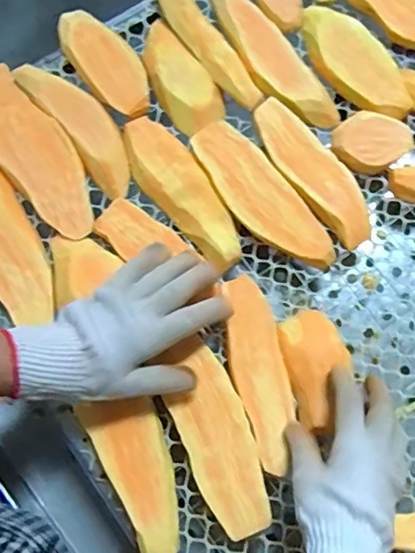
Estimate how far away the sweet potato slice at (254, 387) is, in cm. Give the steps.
Edges: (237, 276), (284, 475)
Real size ≈ 18.5 cm
Apparent size = sqrt((284 - 237)^2 + (475 - 276)^2) = 204 px
Focal length ≈ 550 px
Distance from the camera = focal length * real size / apparent size = 550 * 18.5 / 204 = 49.9 cm
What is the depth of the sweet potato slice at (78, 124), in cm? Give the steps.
Edges: (24, 64), (126, 194)
Real size ≈ 16.4 cm
Apparent size = sqrt((126 - 24)^2 + (194 - 64)^2) = 165 px
Distance from the camera = focal length * real size / apparent size = 550 * 16.4 / 165 = 54.7 cm
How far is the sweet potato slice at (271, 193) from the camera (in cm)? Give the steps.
Edges: (203, 128), (321, 267)
Real size ≈ 18.0 cm
Apparent size = sqrt((321 - 203)^2 + (267 - 128)^2) = 182 px
Distance from the camera = focal length * real size / apparent size = 550 * 18.0 / 182 = 54.4 cm
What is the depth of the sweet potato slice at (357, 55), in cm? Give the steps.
Edges: (304, 10), (408, 113)
Real size ≈ 15.6 cm
Apparent size = sqrt((408 - 304)^2 + (113 - 10)^2) = 146 px
Distance from the camera = focal length * real size / apparent size = 550 * 15.6 / 146 = 58.8 cm
